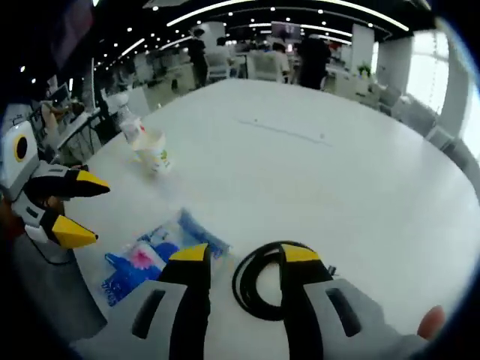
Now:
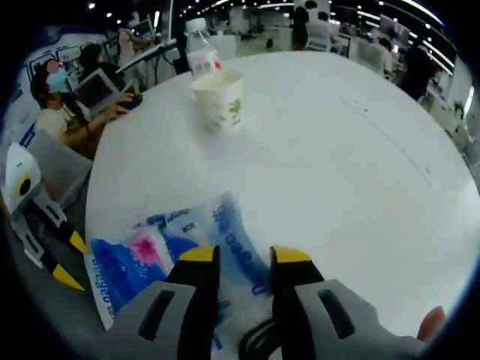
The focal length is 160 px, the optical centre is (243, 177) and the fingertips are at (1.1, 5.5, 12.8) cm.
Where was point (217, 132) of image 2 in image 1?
[156, 175]
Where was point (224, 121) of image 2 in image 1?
[159, 167]
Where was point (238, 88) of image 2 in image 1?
[162, 141]
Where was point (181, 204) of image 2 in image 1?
[155, 225]
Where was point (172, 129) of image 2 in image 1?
[124, 184]
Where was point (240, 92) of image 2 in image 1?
[164, 143]
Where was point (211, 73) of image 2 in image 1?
[140, 135]
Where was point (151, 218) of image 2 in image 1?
[139, 239]
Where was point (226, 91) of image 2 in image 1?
[155, 146]
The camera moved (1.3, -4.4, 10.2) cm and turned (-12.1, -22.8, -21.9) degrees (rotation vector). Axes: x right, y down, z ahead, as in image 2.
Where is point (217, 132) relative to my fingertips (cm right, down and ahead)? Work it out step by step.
In image 1: (156, 175)
Lens distortion: too large to triangulate
Depth by eye ≈ 23.3 cm
Right of the camera ≈ -3.9 cm
Down from the camera ≈ -6.8 cm
From the fingertips = (right, down, depth) - fingertips = (-3.9, -6.8, 23.3) - (1.1, 5.5, 12.8) = (-5.0, -12.3, 10.5) cm
Would the fingertips close on that exact spot? no
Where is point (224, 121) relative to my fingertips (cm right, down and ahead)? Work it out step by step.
In image 1: (159, 167)
Lens distortion: too large to triangulate
Depth by eye ≈ 21.4 cm
Right of the camera ≈ -2.6 cm
Down from the camera ≈ -7.8 cm
From the fingertips = (right, down, depth) - fingertips = (-2.6, -7.8, 21.4) - (1.1, 5.5, 12.8) = (-3.7, -13.3, 8.6) cm
Would the fingertips close on that exact spot? no
